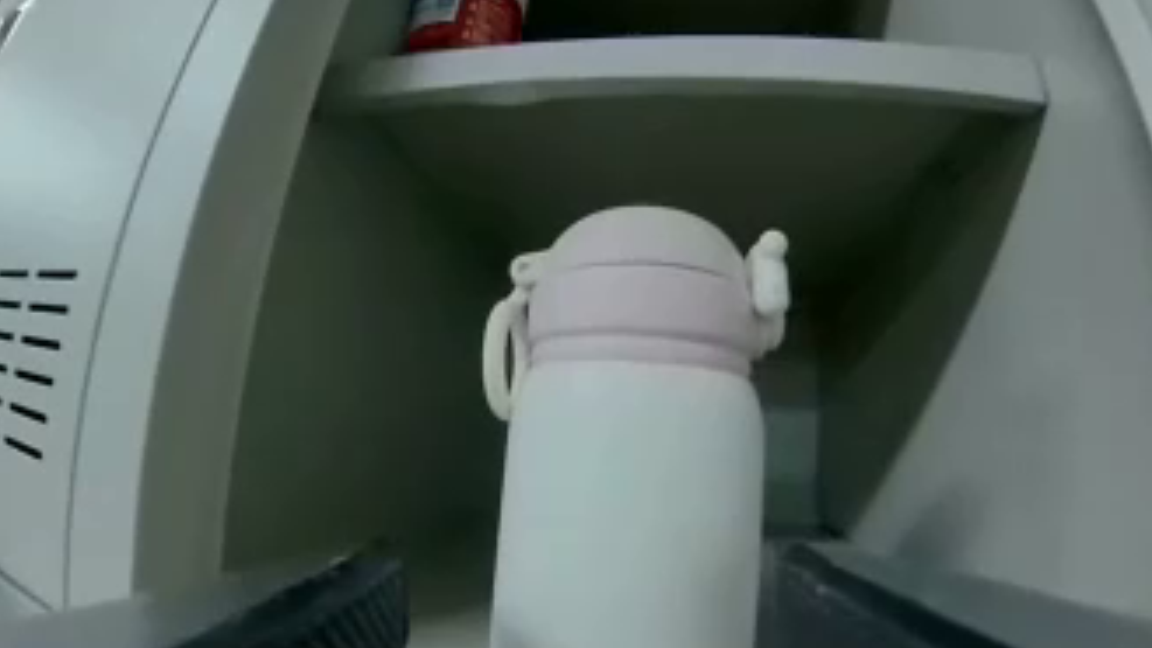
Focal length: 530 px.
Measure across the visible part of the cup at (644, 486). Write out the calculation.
Actual size ~ 6.3 cm
Edges: (507, 474), (762, 497)
Size in the image = sqrt((762 - 507)**2 + (497 - 474)**2) = 256 px
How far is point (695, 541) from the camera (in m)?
0.110
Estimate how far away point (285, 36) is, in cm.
14.8
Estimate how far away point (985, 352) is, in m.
0.195
